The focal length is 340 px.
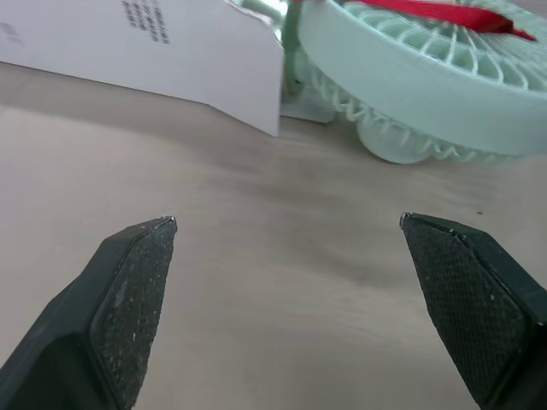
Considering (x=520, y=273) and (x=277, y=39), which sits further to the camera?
(x=277, y=39)

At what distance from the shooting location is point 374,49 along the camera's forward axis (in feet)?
0.433

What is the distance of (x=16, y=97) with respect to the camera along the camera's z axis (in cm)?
25.2

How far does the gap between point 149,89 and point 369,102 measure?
169 millimetres

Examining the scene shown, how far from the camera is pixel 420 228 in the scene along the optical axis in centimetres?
9.0

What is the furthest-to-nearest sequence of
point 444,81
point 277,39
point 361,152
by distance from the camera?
point 361,152
point 277,39
point 444,81

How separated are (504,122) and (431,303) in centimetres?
8.6

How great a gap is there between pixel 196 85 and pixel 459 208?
0.183 metres

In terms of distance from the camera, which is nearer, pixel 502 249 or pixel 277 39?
pixel 502 249

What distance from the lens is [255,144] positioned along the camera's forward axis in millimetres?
222

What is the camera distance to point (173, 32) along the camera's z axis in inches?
7.99

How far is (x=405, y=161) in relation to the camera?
210 millimetres

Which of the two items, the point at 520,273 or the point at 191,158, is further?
the point at 191,158

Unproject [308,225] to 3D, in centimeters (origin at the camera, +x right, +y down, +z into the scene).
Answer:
(1.9, 1.1, 19.0)

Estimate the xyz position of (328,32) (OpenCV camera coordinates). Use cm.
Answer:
(2.4, -7.4, 14.6)

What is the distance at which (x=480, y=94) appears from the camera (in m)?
0.123

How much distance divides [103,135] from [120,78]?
47 mm

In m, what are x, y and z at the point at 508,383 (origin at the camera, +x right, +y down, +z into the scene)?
(0.043, 0.033, 0.062)

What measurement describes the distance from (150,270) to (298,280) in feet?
0.336

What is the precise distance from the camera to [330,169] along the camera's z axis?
21.1cm

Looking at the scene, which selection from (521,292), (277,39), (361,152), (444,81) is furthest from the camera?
(361,152)

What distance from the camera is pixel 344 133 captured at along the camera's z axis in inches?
8.86

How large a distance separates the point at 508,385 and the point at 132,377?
0.235 feet
